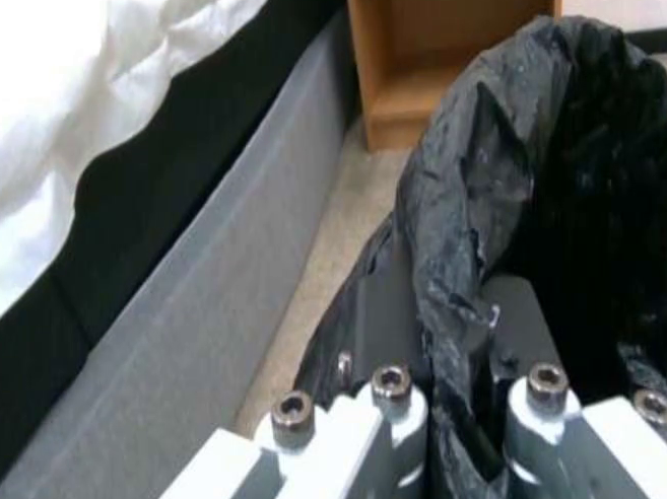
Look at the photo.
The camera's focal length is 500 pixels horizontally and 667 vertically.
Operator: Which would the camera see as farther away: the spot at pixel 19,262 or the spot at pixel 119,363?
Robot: spot at pixel 119,363
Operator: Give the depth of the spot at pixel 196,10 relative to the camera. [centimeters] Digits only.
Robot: 55.1
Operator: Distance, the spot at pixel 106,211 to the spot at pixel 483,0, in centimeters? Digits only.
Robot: 96.8
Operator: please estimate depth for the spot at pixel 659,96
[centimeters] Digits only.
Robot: 17.6
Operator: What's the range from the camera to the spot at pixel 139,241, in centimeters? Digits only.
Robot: 55.6
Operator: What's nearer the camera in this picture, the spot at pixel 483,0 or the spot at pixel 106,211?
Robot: spot at pixel 106,211
